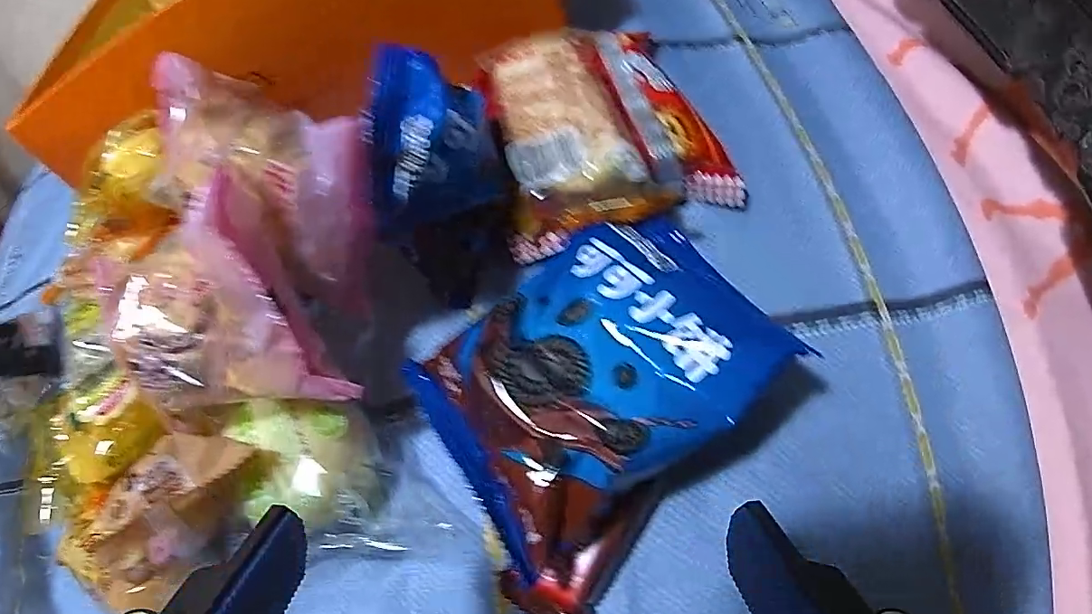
- check: width of the small blue packet located at (623,354) < 4.9 cm? Return a boolean.
- false
- Depth of the small blue packet located at (623,354) from the viewer?
- I'd say 15.5 cm.
